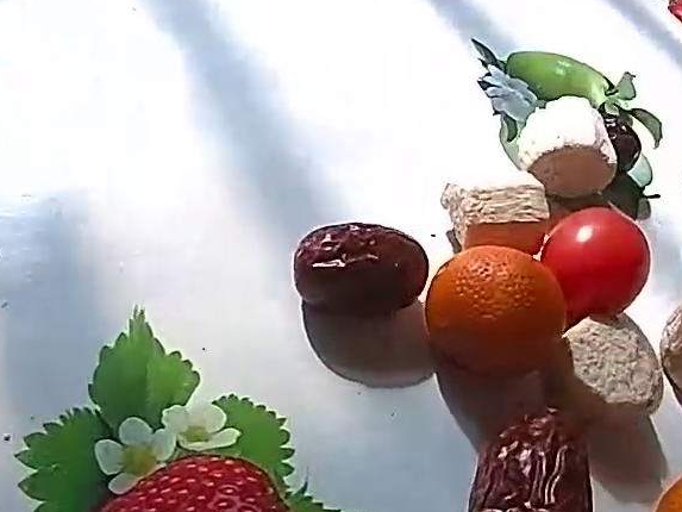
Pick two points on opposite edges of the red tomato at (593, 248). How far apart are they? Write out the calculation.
Physical span ~ 2.7 cm
Edge pixels: (577, 212), (621, 311)
Span in the image = sqrt((621 - 577)**2 + (311 - 212)**2) = 108 px
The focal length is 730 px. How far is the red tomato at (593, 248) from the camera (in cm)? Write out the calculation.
Distance from the camera = focal length * physical span / span in the image = 730 * 2.7 / 108 = 18.3 cm
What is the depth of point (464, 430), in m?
0.17
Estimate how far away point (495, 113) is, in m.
0.23
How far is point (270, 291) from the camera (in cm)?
17.4
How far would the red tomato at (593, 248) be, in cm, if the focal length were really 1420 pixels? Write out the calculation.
Distance from the camera = focal length * physical span / span in the image = 1420 * 2.7 / 108 = 35.5 cm
